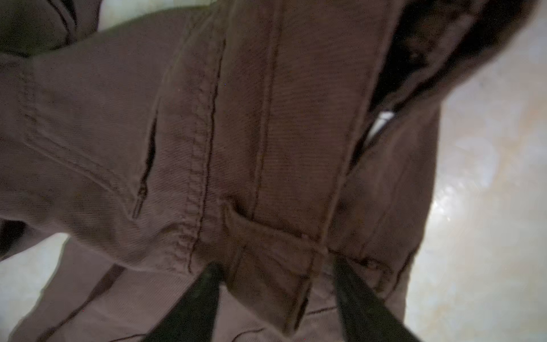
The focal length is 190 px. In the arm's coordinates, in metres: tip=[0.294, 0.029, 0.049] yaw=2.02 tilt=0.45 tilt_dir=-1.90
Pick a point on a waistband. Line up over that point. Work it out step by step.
Waistband: pixel (266, 118)
Going straight down, the gripper lands at: (293, 239)
Offset right in the image: about 0.000 m
Offset up in the image: about 0.071 m
Image right, in the arm's axes = (cos(yaw), sin(yaw)) = (cos(2.02), sin(2.02)) = (-0.434, 0.901)
Image up, in the arm's axes = (-sin(yaw), cos(yaw)) = (-0.901, -0.434)
Move = offset right * image right + offset up * image up = 0.000 * (-0.434, 0.901) + 0.071 * (-0.901, -0.434) = (-0.064, -0.031) m
Goal = tip + move = (0.294, 0.029) + (-0.064, -0.031) = (0.230, -0.002) m
Length of the move = sqrt((-0.064)^2 + (-0.031)^2) = 0.071 m
Lined up to begin with (within 0.02 m)? 0.071 >= 0.02, so no
